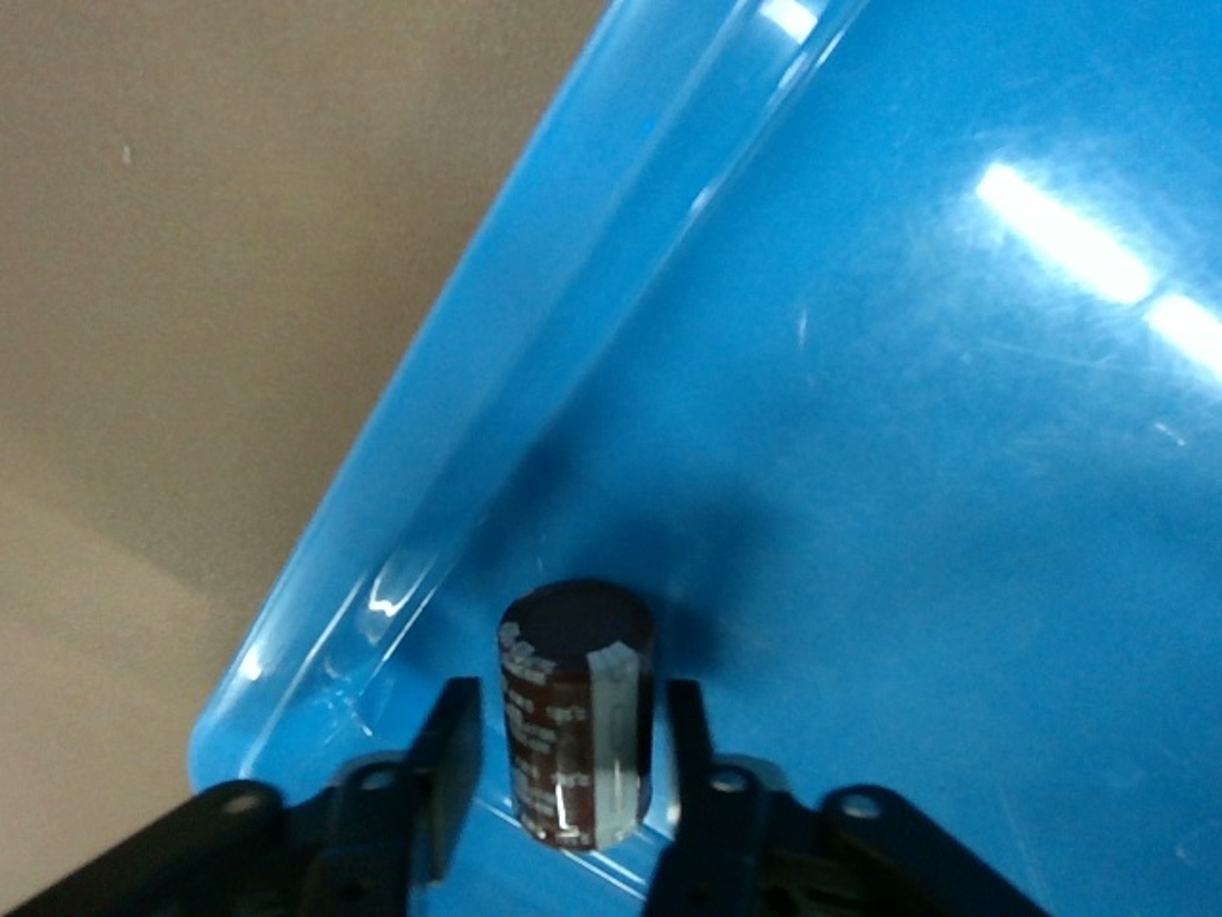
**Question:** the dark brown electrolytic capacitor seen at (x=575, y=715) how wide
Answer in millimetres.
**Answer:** It's about 26 mm across.

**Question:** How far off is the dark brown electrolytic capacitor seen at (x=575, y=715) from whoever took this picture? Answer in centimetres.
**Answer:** That's 12.4 cm.

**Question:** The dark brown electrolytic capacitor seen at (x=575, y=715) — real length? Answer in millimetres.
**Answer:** My estimate is 49 mm.

